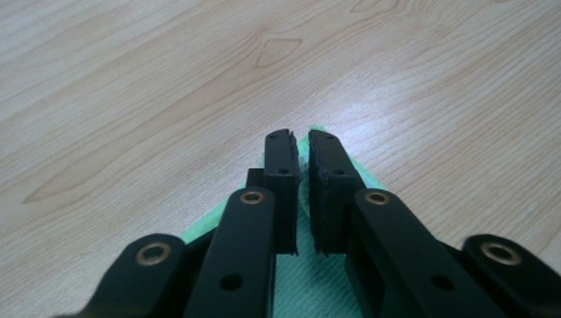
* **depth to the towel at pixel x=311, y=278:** 0.102 m
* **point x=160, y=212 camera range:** 0.125 m
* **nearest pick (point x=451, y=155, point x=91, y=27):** point x=451, y=155
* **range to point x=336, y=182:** 0.082 m
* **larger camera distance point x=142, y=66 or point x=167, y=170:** point x=142, y=66
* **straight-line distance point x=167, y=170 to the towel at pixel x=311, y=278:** 0.079 m
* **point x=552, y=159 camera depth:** 0.136 m
